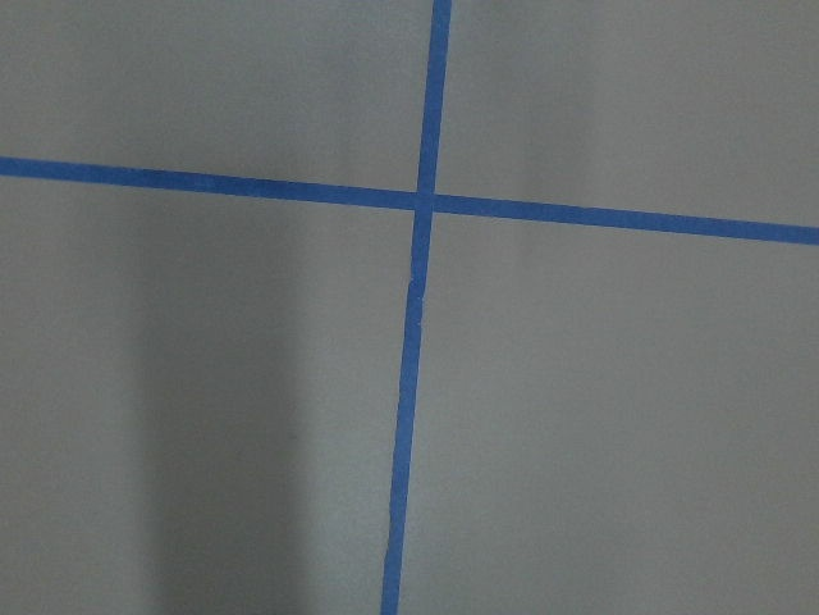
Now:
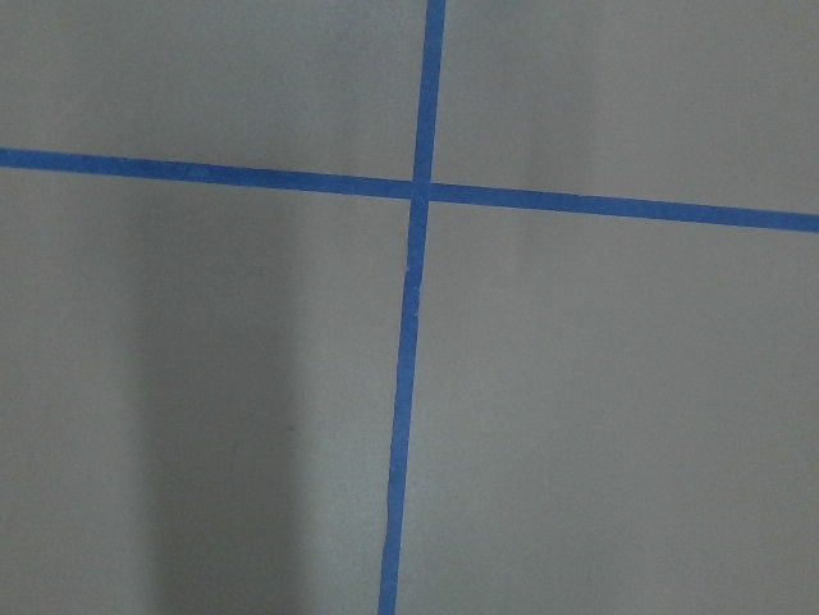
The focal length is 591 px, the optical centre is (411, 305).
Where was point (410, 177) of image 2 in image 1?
[414, 189]
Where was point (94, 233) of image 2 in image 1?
[100, 242]
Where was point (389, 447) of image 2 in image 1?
[392, 456]
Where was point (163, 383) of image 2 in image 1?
[168, 391]
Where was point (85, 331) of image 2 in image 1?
[91, 339]
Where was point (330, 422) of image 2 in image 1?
[334, 430]
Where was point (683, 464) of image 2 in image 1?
[683, 473]
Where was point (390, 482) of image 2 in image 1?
[393, 490]
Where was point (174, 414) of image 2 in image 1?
[179, 422]
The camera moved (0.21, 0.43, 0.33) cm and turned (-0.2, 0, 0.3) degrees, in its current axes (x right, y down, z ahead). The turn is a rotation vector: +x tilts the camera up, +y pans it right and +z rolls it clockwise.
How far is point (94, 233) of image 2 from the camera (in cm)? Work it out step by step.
In image 1: (100, 242)
Lens distortion: small
With the camera's turn undone = (100, 242) rotated by (0.2, 0, -0.3) degrees = (100, 242)
Shift in y = 242 - 233 = 9 px, too small to triangulate
Depth by eye: about 32.2 cm
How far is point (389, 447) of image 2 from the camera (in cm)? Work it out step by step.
In image 1: (392, 456)
Lens distortion: small
With the camera's turn undone = (392, 456) rotated by (0.2, 0, -0.3) degrees = (393, 454)
Shift in y = 454 - 447 = 7 px, too small to triangulate
Depth by eye: about 34.0 cm
